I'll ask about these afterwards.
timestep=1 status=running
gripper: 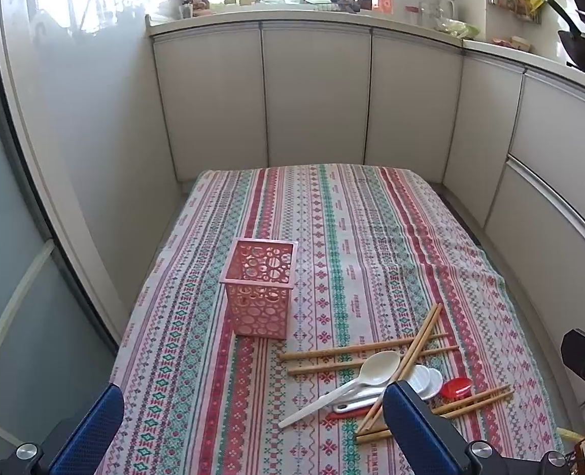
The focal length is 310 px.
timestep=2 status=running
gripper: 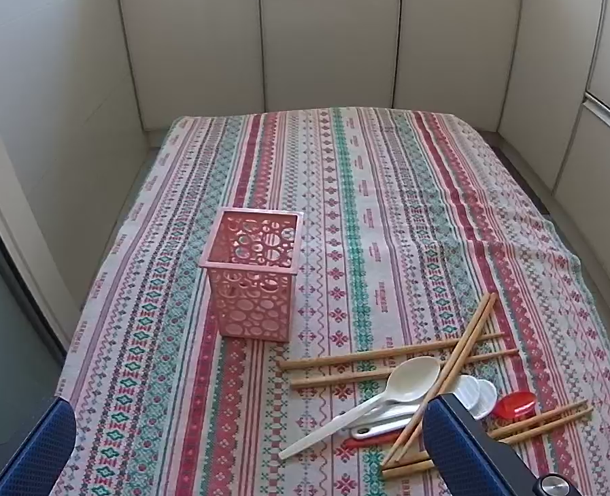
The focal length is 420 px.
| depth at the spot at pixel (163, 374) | 14.0 in |
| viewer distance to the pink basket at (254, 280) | 13.2 in |
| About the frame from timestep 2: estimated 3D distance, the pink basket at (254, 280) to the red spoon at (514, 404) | 10.5 in |
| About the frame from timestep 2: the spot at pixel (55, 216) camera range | 27.9 in |
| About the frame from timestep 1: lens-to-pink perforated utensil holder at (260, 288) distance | 12.7 in |
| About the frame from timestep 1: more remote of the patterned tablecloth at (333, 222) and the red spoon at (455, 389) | the patterned tablecloth |
